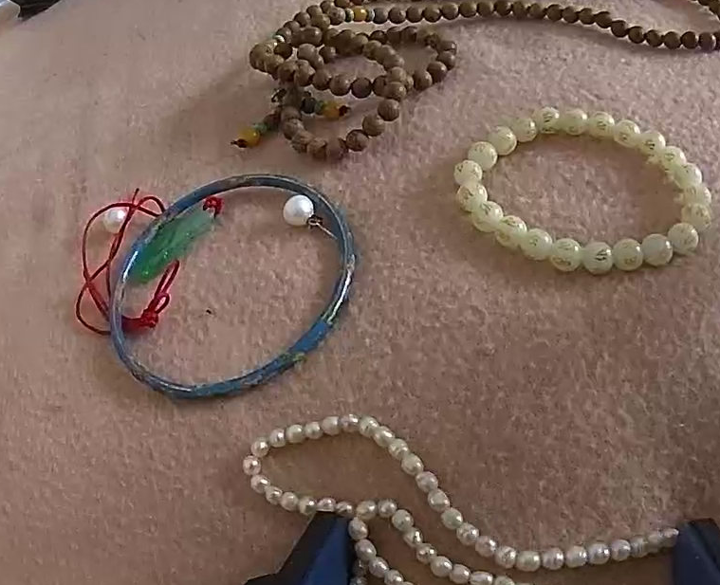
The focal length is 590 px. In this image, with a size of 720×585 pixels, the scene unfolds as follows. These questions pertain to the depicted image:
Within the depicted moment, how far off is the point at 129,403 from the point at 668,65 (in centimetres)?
19.4

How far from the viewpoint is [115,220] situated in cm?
17.8

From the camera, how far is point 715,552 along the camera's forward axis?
0.080 m

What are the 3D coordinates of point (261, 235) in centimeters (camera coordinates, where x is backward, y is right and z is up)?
(-16.1, -2.8, 1.6)

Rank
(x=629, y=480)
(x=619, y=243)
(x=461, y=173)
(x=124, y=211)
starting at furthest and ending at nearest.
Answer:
(x=124, y=211)
(x=461, y=173)
(x=619, y=243)
(x=629, y=480)

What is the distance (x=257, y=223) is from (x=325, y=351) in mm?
48

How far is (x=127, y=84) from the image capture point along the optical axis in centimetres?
23.4

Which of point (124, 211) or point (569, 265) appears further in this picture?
point (124, 211)

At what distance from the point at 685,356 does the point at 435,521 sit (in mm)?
66

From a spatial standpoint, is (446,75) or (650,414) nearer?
(650,414)

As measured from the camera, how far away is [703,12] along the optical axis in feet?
0.602

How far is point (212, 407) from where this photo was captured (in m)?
0.136

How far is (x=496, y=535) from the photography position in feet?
0.345

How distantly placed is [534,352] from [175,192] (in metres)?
0.124

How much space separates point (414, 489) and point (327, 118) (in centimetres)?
11.9

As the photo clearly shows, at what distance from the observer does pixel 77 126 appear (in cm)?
22.7

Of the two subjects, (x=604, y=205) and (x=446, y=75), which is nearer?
(x=604, y=205)

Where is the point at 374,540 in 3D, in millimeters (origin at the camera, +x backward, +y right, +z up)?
(-111, 1, -50)

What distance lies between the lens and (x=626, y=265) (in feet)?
0.423

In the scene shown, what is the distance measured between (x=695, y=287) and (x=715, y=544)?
0.065m

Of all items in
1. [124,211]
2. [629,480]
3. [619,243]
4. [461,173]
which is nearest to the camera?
[629,480]

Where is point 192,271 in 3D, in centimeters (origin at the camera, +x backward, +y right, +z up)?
(-16.1, -4.8, 0.7)

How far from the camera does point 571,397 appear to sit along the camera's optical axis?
0.117 m
